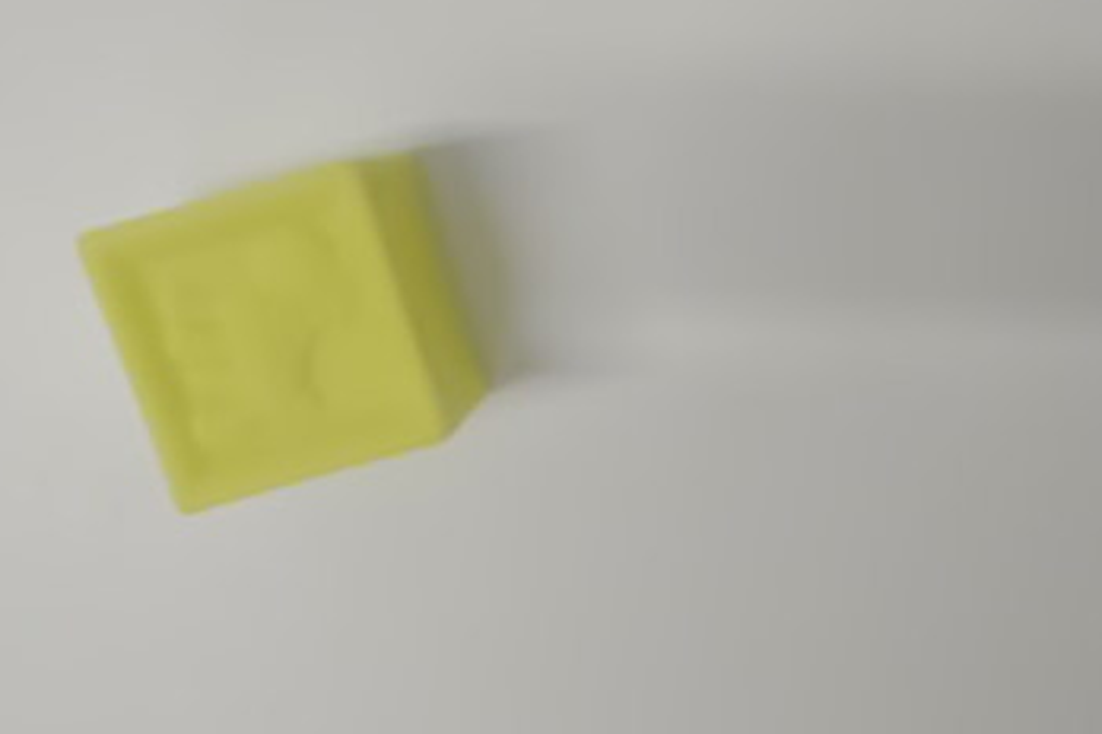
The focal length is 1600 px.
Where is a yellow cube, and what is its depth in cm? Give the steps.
Location: (284, 316)
Endpoints: (246, 188), (328, 471)
Apparent size = sqrt((328 - 246)**2 + (471 - 188)**2) = 295 px
True size ~ 5.4 cm
Distance = focal length * true size / apparent size = 1600 * 5.4 / 295 = 29.3 cm
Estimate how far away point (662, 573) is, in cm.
36.1
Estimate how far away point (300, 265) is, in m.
0.30
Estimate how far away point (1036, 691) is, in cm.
36.5
